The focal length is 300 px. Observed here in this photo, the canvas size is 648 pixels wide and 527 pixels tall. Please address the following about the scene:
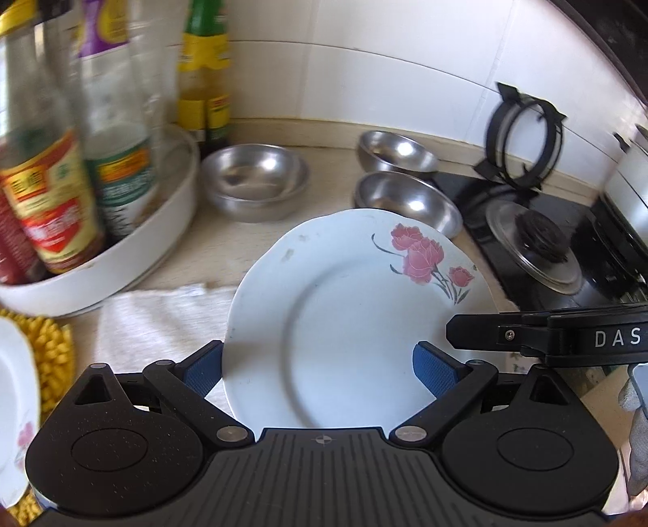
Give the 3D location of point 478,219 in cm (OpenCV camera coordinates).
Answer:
(22.6, -7.7, 39.7)

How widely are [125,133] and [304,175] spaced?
18.5 centimetres

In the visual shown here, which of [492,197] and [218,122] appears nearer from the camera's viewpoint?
[218,122]

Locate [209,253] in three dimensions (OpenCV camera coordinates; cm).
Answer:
(-11.2, -1.7, 27.8)

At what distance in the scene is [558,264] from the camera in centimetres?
35.7

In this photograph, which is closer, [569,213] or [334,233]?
[334,233]

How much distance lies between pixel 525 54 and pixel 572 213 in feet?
1.25

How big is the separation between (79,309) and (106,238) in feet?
0.22

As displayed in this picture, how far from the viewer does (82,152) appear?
0.15 m

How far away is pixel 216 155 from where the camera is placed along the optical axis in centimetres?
30.2

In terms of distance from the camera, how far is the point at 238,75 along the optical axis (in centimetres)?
35.5

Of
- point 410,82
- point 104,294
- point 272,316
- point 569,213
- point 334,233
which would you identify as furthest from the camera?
point 569,213

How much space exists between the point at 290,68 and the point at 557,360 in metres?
0.45

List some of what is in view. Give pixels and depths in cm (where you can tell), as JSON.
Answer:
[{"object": "pot lid", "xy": [535, 251], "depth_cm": 35.8}, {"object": "yellow mat", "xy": [49, 352]}, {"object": "white cloth", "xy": [158, 324], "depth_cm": 20.8}]

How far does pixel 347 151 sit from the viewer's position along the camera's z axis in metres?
0.47

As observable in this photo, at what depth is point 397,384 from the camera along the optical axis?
0.497 feet

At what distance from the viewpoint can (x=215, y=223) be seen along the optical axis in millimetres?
308

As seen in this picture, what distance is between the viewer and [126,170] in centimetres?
18.4
